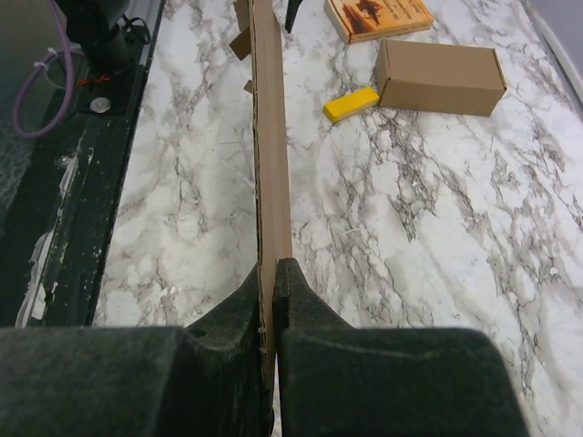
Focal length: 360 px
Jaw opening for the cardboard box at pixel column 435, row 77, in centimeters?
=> 10.5 centimeters
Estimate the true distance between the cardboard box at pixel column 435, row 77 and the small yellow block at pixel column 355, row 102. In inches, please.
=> 4.8 inches
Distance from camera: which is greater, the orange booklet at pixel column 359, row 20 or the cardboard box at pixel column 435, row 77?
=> the orange booklet
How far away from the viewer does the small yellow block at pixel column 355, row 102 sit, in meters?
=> 0.545 meters
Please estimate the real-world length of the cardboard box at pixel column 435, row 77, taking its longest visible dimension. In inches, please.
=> 7.6 inches
